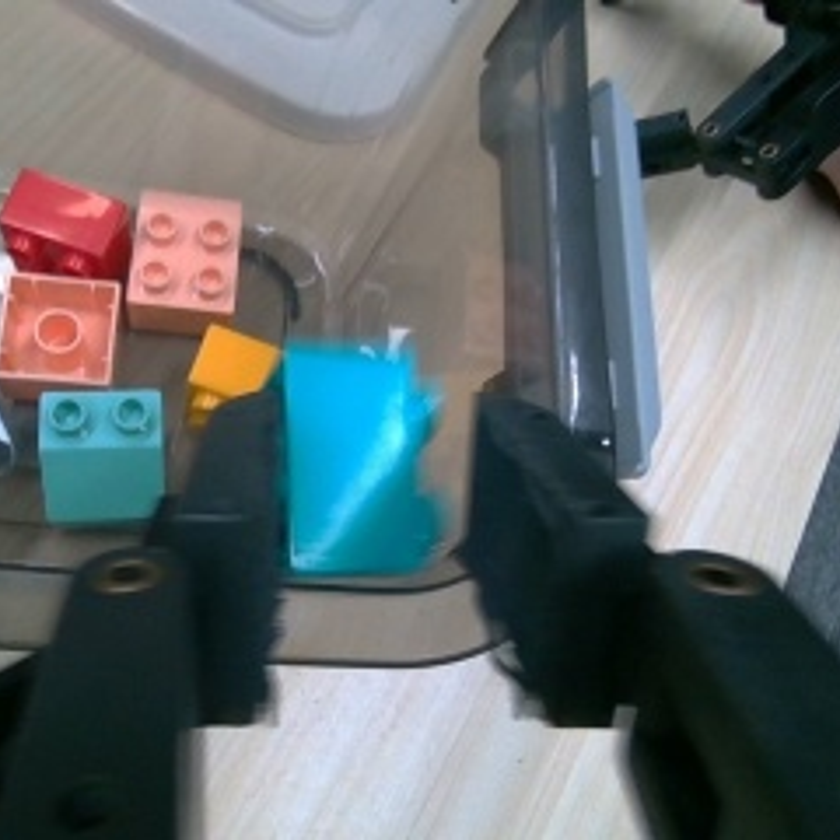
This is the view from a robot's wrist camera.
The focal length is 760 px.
open gripper how much for the teal plastic building brick at (103, 463), in inches? Leave out the unit.
=> 1.2
In this picture, how far from the camera is the teal plastic building brick at (103, 463), in inches? Leave out the unit.
=> 7.9
